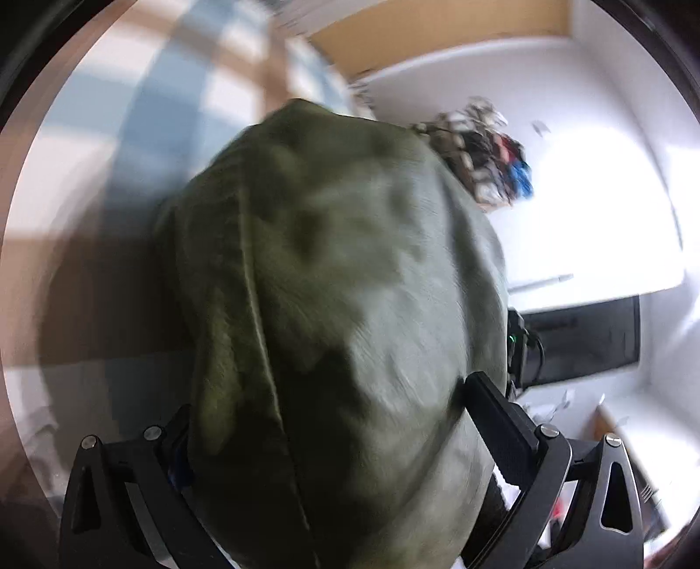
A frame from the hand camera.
the point at (x=140, y=404) or the point at (x=574, y=395) farther away: The point at (x=574, y=395).
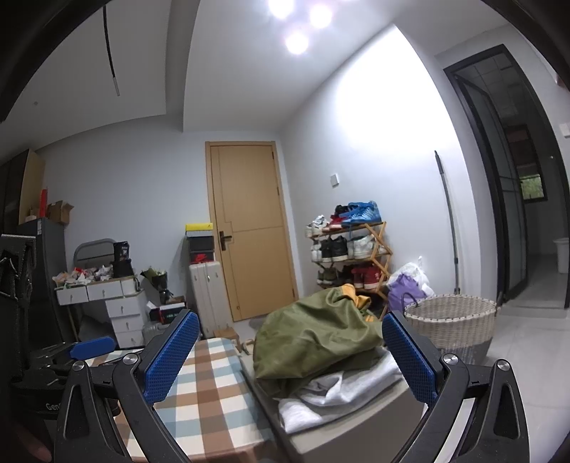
the point at (x=269, y=225) or the point at (x=188, y=209) farther away: The point at (x=269, y=225).
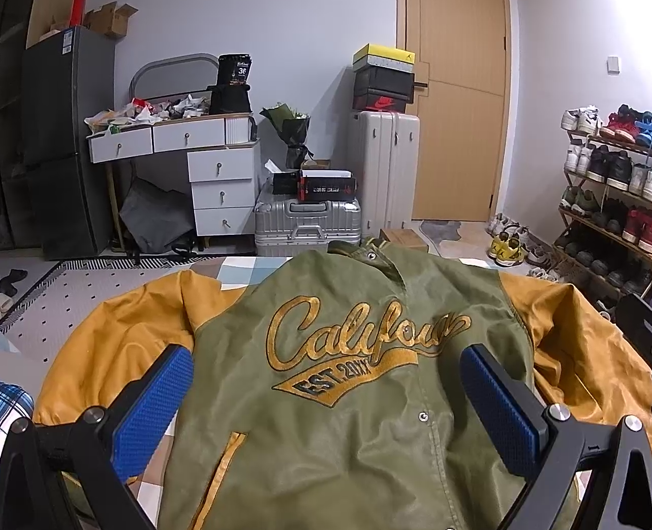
the point at (x=243, y=17) or the point at (x=536, y=455) farther away: The point at (x=243, y=17).
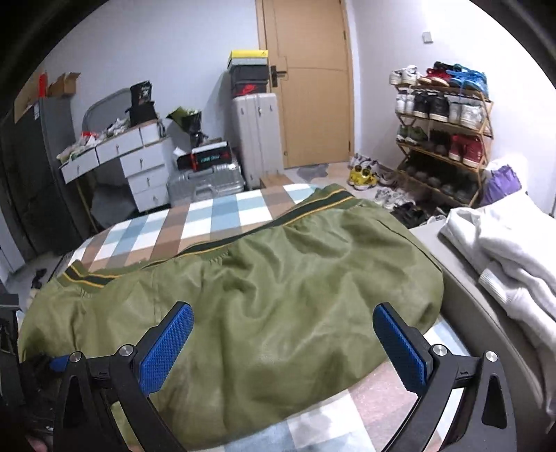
the point at (x=272, y=120) or the point at (x=193, y=285) farther away: The point at (x=272, y=120).
